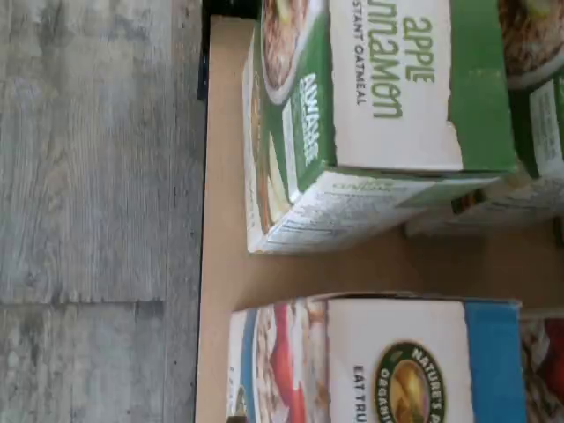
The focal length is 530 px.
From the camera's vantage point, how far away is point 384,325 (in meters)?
0.150

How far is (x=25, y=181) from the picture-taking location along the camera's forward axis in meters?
0.417

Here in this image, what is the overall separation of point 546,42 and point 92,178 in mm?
336

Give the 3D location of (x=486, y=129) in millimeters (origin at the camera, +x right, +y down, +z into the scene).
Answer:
(63, -29, 171)

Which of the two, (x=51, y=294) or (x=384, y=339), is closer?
(x=384, y=339)

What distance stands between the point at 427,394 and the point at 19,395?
0.341 meters

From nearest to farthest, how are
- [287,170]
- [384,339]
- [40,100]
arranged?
[384,339], [287,170], [40,100]

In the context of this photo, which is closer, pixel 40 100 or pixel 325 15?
pixel 325 15

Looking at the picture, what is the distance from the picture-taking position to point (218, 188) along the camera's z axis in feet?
1.180

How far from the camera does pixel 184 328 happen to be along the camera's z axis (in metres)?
0.412

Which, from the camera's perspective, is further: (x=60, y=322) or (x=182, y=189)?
(x=182, y=189)

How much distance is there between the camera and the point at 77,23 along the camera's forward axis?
1.484 ft

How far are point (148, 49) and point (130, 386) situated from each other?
0.276m

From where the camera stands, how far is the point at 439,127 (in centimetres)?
16.8

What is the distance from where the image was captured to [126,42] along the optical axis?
45.5 centimetres

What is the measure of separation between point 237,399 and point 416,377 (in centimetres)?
13.8

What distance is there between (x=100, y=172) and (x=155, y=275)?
0.094 meters

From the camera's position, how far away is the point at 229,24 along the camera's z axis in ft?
1.258

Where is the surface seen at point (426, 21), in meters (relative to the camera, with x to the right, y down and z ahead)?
(0.045, -0.065, 0.175)

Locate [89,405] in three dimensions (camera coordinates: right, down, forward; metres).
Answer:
(-0.146, 0.135, 0.390)

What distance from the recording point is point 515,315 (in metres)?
0.160

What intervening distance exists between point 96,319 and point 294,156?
0.907ft

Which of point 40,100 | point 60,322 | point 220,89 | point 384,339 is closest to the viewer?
point 384,339
